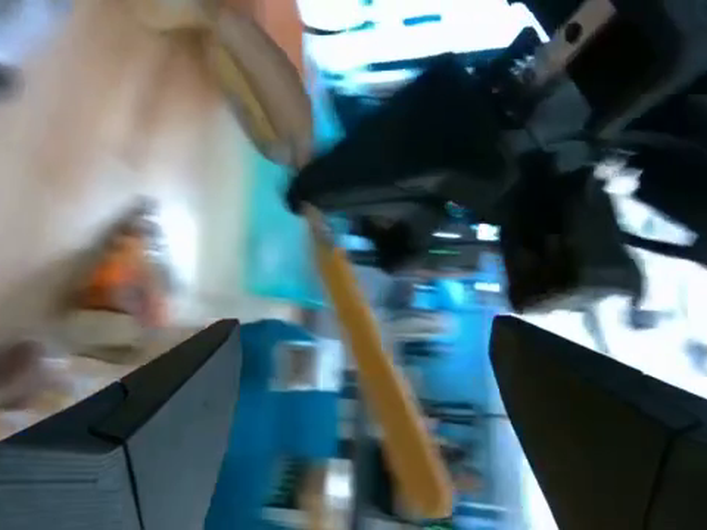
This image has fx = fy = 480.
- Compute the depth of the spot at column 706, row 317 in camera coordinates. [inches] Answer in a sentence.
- The spot at column 706, row 317 is at a depth of 113.1 in.
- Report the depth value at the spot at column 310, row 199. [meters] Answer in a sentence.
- The spot at column 310, row 199 has a depth from the camera of 0.173 m.
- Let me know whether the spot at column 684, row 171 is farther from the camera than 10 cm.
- Yes
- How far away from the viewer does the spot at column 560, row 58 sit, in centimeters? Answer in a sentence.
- The distance from the camera to the spot at column 560, row 58 is 15.9 cm.
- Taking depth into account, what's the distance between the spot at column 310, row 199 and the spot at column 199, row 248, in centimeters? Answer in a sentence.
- The Euclidean distance from the spot at column 310, row 199 to the spot at column 199, row 248 measures 26.7 cm.
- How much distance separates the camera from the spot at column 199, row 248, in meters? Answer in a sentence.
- In this image, the depth of the spot at column 199, row 248 is roughly 0.412 m.
